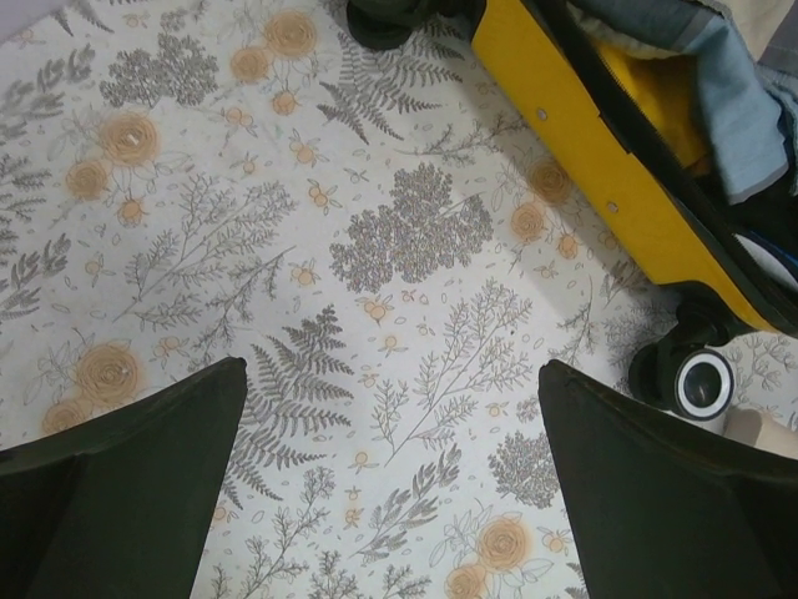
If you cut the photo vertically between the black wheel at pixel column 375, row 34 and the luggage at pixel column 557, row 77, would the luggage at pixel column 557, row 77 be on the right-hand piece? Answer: yes
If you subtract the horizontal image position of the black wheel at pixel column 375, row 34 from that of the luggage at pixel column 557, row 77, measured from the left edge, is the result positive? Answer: yes
